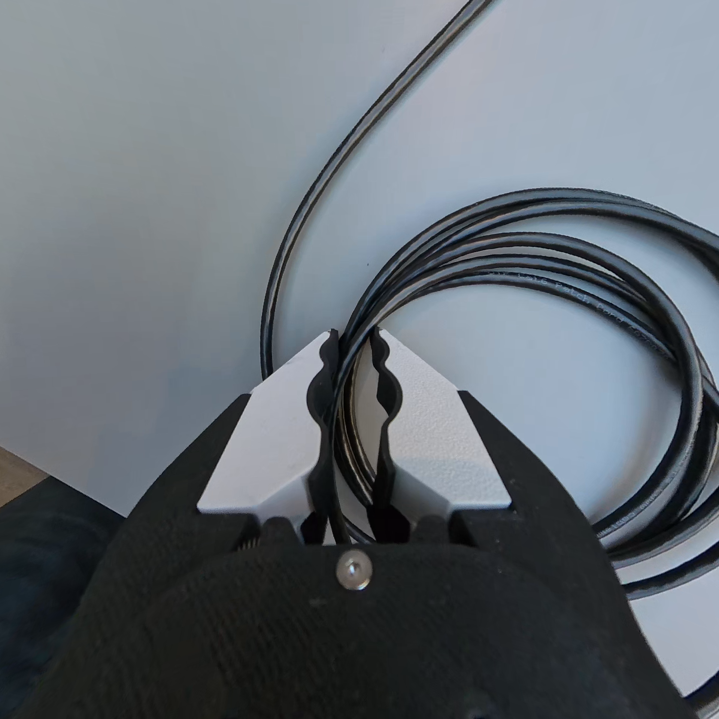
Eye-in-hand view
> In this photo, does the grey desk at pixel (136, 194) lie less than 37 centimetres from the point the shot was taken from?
yes
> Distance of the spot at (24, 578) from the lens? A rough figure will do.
About 21 centimetres from the camera.
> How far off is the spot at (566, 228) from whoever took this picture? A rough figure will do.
I'd say 13 centimetres.
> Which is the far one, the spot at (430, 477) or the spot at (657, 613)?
The spot at (657, 613) is farther.
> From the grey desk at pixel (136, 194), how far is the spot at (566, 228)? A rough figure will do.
Somewhere around 22 centimetres.
